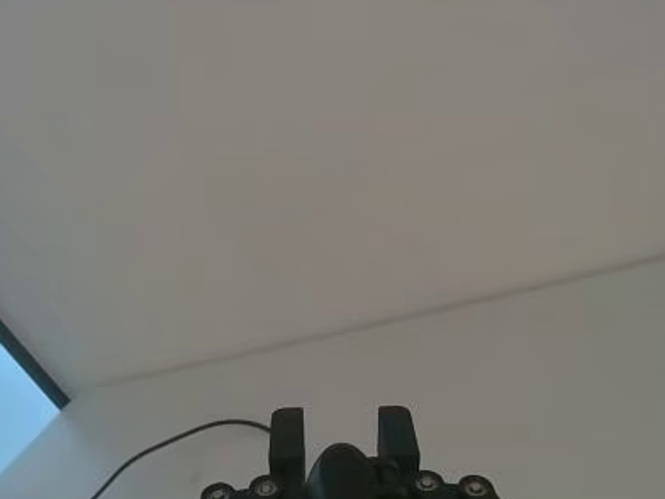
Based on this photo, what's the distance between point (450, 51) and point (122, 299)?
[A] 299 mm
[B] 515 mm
B
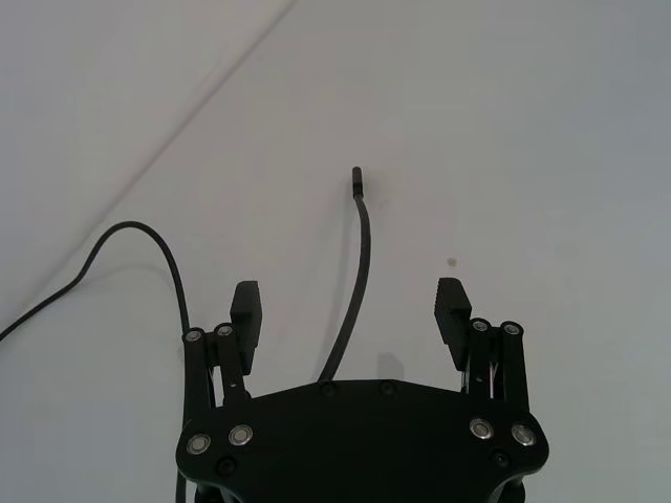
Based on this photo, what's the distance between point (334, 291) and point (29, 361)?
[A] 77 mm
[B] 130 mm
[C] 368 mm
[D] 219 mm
D
